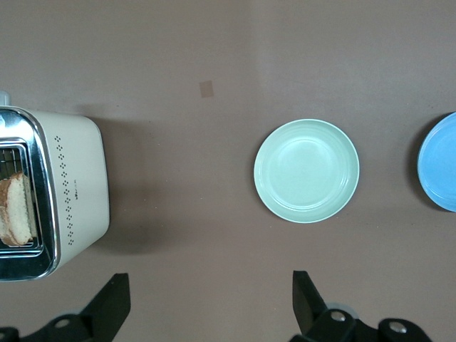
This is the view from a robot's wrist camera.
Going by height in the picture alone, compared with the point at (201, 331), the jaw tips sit higher.
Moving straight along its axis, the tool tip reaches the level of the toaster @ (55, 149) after 23.8 cm.
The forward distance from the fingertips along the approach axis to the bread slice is 20.1 cm.
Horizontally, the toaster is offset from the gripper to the left.
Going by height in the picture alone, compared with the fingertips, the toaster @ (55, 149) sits higher.
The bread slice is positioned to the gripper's left.
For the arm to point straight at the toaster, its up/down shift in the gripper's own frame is 7.7 cm up.
